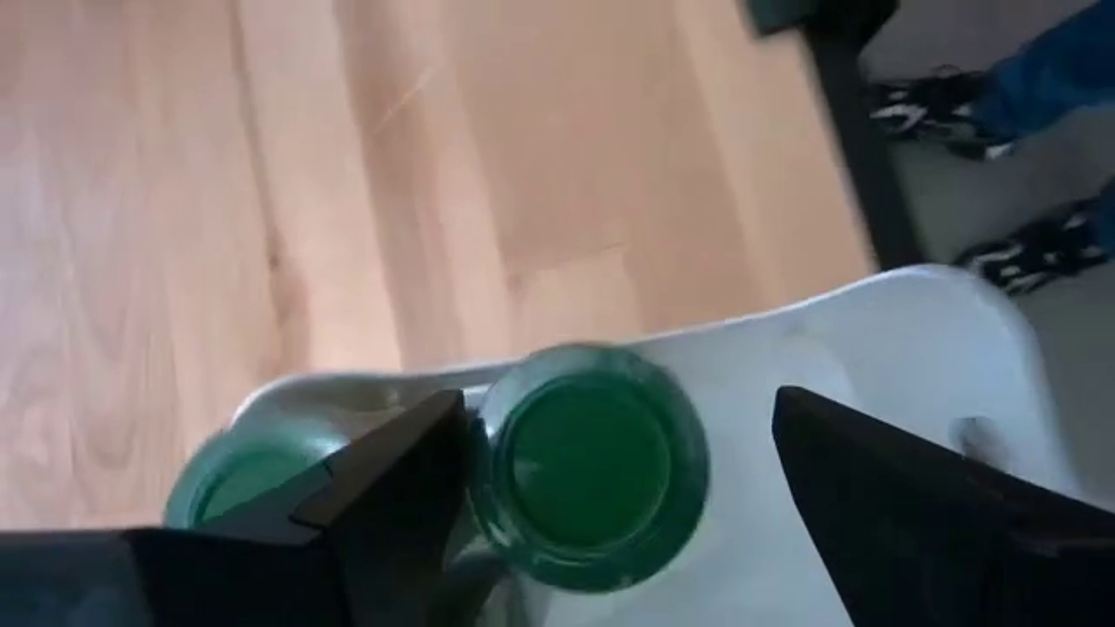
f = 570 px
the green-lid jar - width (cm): 4.2
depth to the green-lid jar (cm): 9.6
